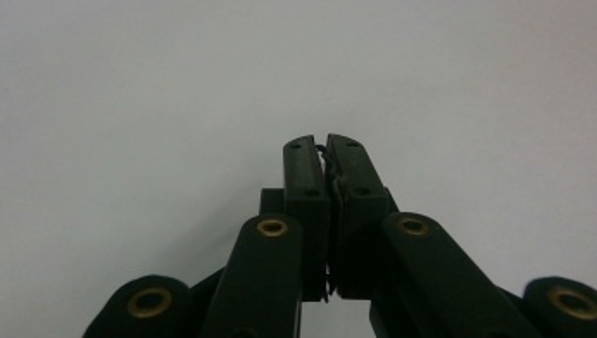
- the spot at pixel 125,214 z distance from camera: 16.7 cm.
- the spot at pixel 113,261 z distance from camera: 15.8 cm.
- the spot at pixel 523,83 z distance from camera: 20.6 cm.
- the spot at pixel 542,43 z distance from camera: 21.9 cm.
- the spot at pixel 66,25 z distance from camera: 21.8 cm.
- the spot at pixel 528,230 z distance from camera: 16.9 cm.
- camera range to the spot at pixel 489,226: 17.0 cm.
